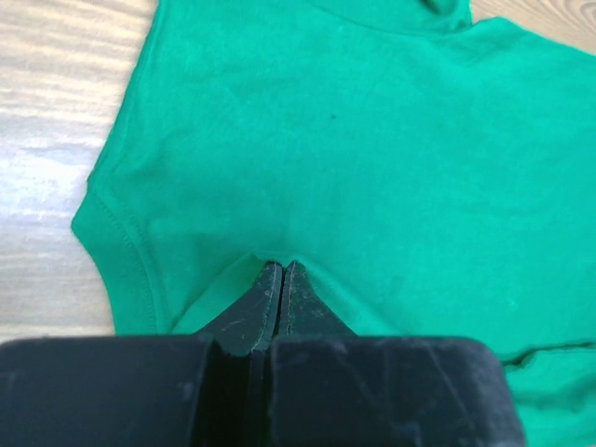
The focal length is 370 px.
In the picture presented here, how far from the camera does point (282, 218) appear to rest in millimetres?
220

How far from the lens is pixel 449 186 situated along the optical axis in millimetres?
263

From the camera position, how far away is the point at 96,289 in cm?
18.9

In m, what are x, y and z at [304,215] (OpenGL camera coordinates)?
(0.003, 0.008, -0.225)

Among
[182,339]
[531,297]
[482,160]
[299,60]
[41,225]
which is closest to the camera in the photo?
[182,339]

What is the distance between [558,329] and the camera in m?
0.319

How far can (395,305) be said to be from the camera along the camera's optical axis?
255 millimetres

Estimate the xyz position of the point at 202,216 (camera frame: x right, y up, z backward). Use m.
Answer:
(-0.055, 0.007, -0.203)

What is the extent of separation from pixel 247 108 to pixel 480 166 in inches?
7.03

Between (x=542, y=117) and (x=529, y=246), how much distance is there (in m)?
0.104

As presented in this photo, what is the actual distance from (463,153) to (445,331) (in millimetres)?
134

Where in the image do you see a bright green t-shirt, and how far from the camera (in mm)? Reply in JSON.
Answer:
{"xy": [372, 141], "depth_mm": 237}

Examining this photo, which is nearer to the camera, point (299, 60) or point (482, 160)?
point (299, 60)

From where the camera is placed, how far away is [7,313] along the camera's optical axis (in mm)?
176

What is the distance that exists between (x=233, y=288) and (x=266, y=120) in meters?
0.099

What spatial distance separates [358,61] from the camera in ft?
0.754

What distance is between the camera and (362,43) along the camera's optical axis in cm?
23.0

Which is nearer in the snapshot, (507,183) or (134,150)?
(134,150)
